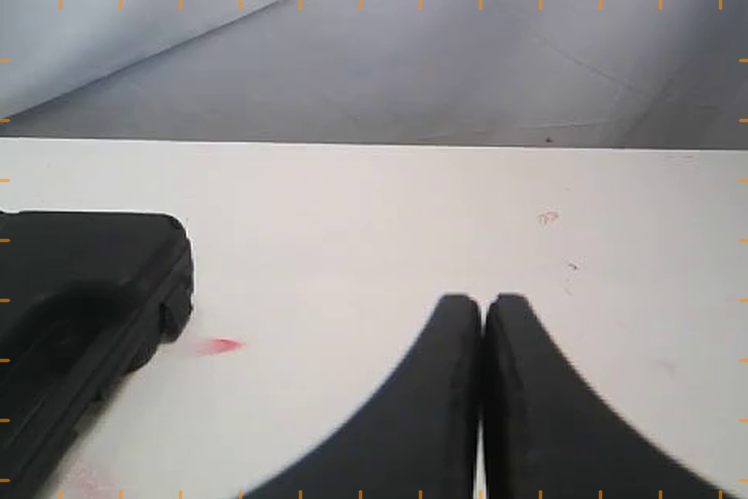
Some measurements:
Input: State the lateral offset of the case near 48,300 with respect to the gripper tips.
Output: 21.6 centimeters to the left, approximately.
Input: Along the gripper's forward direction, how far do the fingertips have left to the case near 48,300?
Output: Estimated 25.6 centimeters.
